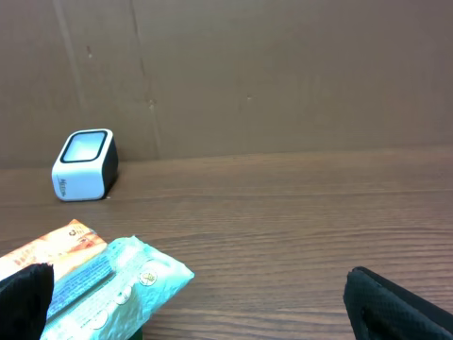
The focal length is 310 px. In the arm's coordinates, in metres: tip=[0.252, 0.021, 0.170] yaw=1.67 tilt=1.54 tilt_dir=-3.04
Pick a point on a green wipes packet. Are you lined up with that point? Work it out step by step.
Green wipes packet: at (109, 297)
Spot straight below the gripper: below the image
Offset right in the image: about -0.064 m
Offset up in the image: about 0.064 m
Image right, in the arm's axes = (cos(yaw), sin(yaw)) = (cos(1.67), sin(1.67)) = (-0.099, 0.995)
Image up, in the arm's axes = (-sin(yaw), cos(yaw)) = (-0.995, -0.099)
Move = offset right * image right + offset up * image up = -0.064 * (-0.099, 0.995) + 0.064 * (-0.995, -0.099) = (-0.057, -0.070) m
Goal = tip + move = (0.252, 0.021) + (-0.057, -0.070) = (0.195, -0.049) m
Distance to move = sqrt((-0.057)^2 + (-0.070)^2) = 0.090 m
Lined up (within 0.02 m)? 0.090 >= 0.02, so no
